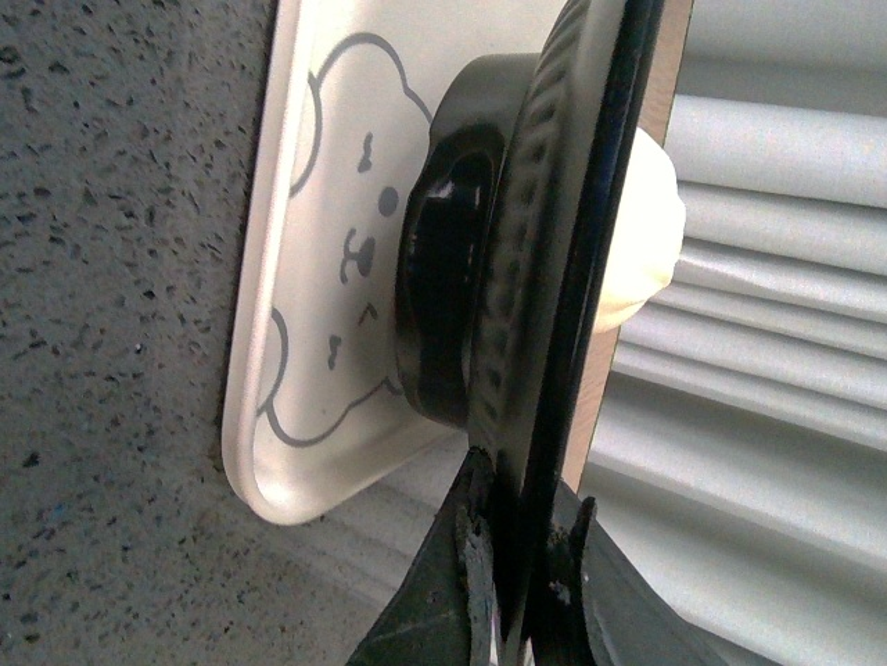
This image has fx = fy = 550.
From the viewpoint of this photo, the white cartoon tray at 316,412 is 15.8cm away.
